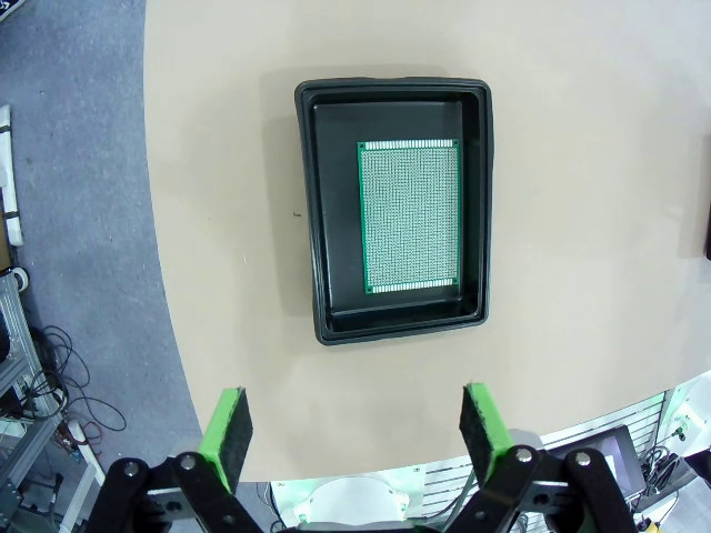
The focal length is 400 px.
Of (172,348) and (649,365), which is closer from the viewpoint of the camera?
(649,365)

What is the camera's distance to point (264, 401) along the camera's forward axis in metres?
0.342

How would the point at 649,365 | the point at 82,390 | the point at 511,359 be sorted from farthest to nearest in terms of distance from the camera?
1. the point at 82,390
2. the point at 649,365
3. the point at 511,359

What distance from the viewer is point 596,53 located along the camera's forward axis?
0.283 m

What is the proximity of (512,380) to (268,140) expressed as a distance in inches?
12.59

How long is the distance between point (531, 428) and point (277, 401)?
28.6cm

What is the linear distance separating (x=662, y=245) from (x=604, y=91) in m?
0.191

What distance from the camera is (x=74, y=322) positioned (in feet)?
3.754

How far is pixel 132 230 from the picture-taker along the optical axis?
108.7 cm

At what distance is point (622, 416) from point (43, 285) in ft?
5.534

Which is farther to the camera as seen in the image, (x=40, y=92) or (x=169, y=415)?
(x=169, y=415)

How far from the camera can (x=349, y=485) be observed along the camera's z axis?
0.538 meters

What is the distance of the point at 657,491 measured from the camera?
2.429ft

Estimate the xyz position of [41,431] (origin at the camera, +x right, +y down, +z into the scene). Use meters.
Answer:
(-1.094, 0.555, 1.004)

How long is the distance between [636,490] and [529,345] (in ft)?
1.742

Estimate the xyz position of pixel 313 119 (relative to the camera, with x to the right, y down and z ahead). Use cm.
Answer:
(-2.9, -10.7, 26.6)

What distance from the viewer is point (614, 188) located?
1.074 feet

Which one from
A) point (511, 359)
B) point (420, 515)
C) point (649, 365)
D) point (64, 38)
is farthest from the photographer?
point (64, 38)

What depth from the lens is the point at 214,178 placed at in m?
0.278

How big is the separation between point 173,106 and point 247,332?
0.618 ft

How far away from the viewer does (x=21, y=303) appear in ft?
3.553

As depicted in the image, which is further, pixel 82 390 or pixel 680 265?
pixel 82 390

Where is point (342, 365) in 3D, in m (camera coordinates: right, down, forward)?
(-0.011, 0.082, 0.342)
